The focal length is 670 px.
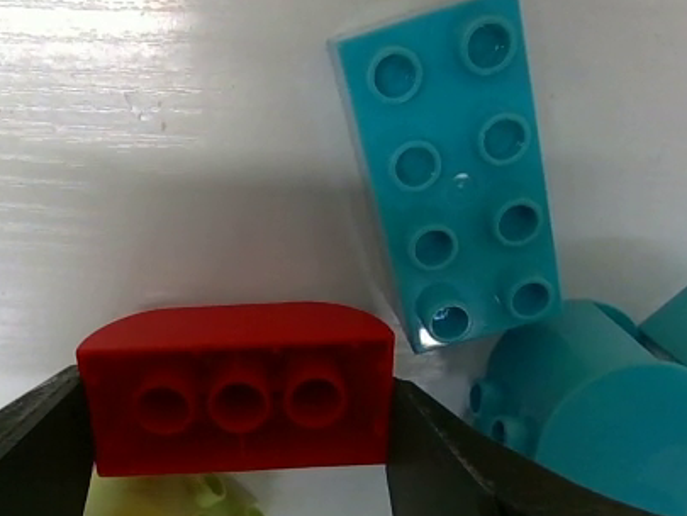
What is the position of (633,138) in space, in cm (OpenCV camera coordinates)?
(6.0, -2.5, 14.9)

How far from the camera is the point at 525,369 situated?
148 millimetres

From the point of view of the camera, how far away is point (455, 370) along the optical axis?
162 millimetres

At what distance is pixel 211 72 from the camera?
13.3 cm

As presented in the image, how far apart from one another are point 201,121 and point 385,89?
0.129 ft

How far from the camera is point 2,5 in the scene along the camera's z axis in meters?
0.124

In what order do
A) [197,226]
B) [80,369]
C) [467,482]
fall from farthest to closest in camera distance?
[197,226] → [80,369] → [467,482]

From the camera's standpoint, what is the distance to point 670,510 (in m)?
0.145

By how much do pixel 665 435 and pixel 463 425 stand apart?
0.172 ft

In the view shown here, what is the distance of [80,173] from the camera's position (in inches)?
5.35

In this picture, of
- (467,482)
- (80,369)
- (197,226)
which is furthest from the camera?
(197,226)

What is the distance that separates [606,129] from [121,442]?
119mm

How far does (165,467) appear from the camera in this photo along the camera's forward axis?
0.130 meters

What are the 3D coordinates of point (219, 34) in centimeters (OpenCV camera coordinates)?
(-2.4, -4.3, 13.1)

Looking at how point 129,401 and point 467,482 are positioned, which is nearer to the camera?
point 467,482

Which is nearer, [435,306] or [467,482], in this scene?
[467,482]

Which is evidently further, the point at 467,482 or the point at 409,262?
the point at 409,262

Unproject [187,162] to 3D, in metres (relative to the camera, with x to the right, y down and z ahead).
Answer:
(-0.033, -0.020, 0.138)

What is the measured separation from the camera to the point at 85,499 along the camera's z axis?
5.05 inches

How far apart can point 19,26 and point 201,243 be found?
5.5 centimetres

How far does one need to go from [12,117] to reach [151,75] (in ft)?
0.098

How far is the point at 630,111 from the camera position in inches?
5.78

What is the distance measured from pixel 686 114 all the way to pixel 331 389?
93 mm
